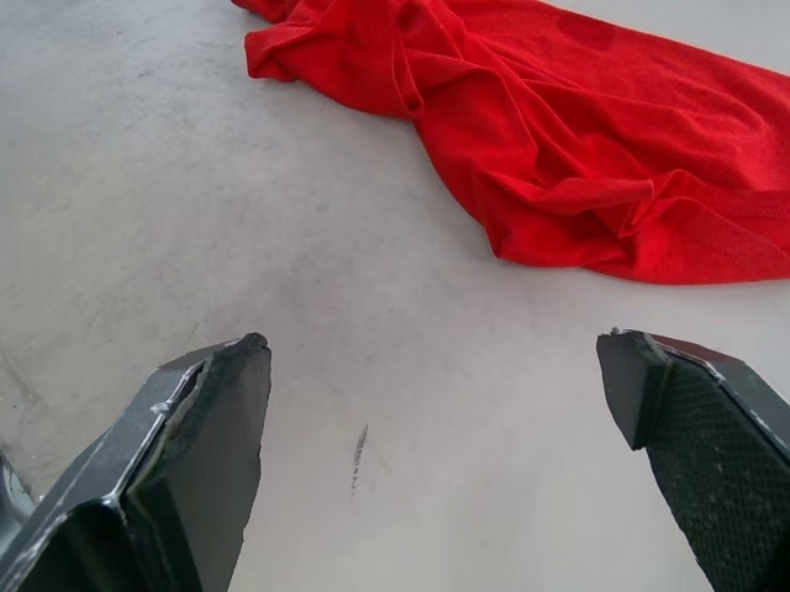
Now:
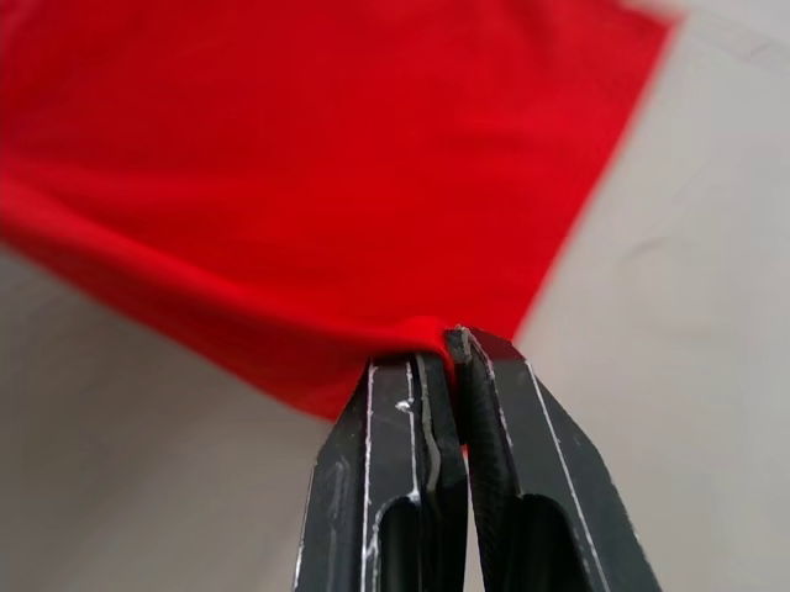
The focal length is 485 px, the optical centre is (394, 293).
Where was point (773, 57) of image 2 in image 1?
out of view
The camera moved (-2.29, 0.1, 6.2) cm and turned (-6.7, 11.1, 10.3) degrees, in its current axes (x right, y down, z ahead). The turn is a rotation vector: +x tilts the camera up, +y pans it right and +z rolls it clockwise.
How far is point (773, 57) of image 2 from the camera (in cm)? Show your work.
Match in image 1: out of view, so can't triangulate
Depth by eye: about 23.1 cm
